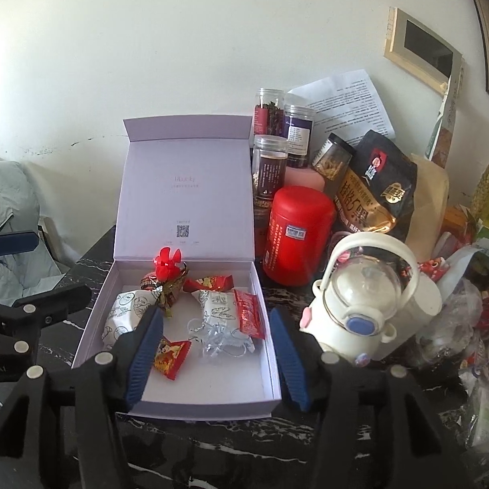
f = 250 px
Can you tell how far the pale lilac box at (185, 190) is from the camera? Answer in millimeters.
397 mm

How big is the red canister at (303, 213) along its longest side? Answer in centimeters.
16.8 cm

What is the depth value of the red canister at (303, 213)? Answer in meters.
0.336 m

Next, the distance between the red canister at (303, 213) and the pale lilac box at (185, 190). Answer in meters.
0.191 m

